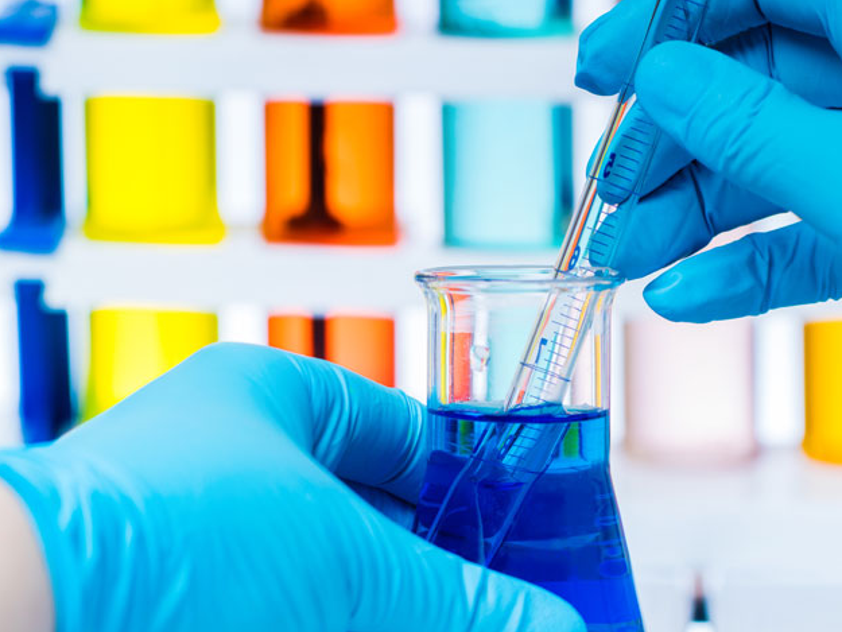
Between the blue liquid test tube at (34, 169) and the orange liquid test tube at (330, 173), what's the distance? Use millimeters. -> 83
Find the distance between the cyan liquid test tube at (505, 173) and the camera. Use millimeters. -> 445
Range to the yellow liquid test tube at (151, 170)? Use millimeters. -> 452
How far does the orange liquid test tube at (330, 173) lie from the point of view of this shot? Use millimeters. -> 455
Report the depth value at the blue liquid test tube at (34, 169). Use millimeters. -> 460
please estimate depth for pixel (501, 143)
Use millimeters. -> 445
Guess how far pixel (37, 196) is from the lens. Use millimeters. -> 460
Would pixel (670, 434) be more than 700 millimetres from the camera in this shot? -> No.
